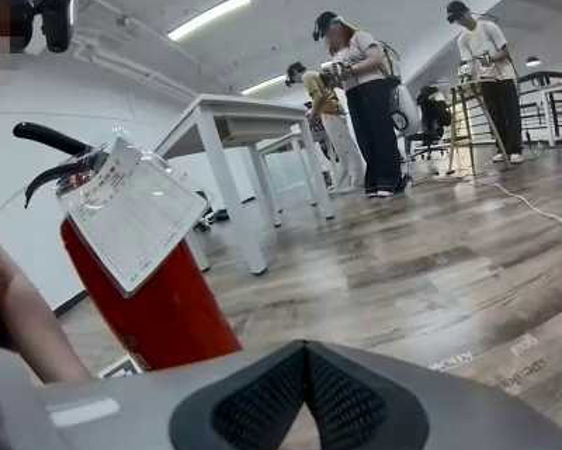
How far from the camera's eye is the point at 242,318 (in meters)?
0.64

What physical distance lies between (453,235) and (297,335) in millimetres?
652

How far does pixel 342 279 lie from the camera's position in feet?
2.15

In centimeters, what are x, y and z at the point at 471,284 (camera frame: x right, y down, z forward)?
(46.3, 14.3, 38.6)

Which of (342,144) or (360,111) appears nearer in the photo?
(360,111)

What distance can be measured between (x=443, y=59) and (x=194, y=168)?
20.966 feet

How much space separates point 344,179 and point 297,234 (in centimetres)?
138.7

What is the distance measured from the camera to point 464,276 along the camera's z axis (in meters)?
0.42

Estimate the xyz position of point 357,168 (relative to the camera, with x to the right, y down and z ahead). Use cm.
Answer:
(85.3, -65.5, 226.4)

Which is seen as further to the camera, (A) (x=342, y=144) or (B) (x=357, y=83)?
(A) (x=342, y=144)

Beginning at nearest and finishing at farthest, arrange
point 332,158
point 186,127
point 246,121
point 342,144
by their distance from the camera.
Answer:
1. point 186,127
2. point 246,121
3. point 342,144
4. point 332,158

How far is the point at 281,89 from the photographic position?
5.36 metres

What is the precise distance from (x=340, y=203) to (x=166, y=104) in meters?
4.34

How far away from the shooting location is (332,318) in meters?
0.49

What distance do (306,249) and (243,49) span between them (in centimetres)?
551.9

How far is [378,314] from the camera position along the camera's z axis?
443 millimetres

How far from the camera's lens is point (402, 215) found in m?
1.00

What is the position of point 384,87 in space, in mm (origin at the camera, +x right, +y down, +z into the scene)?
(755, -1063, 1354)

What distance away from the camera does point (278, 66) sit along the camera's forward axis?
5288 mm

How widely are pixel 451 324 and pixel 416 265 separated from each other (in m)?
0.26

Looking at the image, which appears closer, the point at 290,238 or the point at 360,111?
the point at 290,238

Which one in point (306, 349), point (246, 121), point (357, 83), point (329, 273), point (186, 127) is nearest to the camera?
point (306, 349)

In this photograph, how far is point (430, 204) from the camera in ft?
3.31
